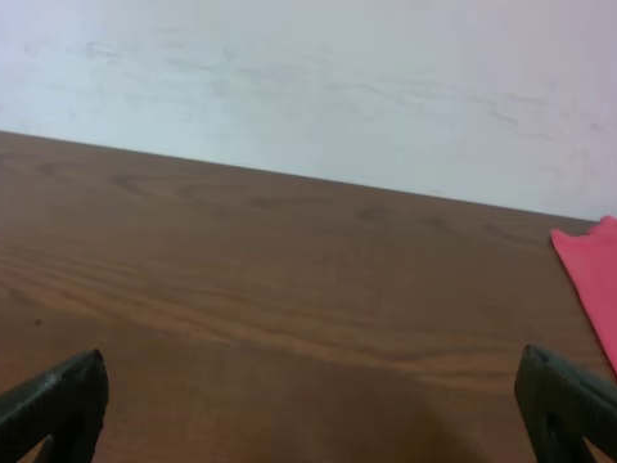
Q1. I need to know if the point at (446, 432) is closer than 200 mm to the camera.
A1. nope

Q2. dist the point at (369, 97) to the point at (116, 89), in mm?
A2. roughly 364 mm

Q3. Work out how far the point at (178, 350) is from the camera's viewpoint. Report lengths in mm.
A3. roughly 316 mm

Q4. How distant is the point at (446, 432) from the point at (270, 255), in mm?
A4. roughly 234 mm

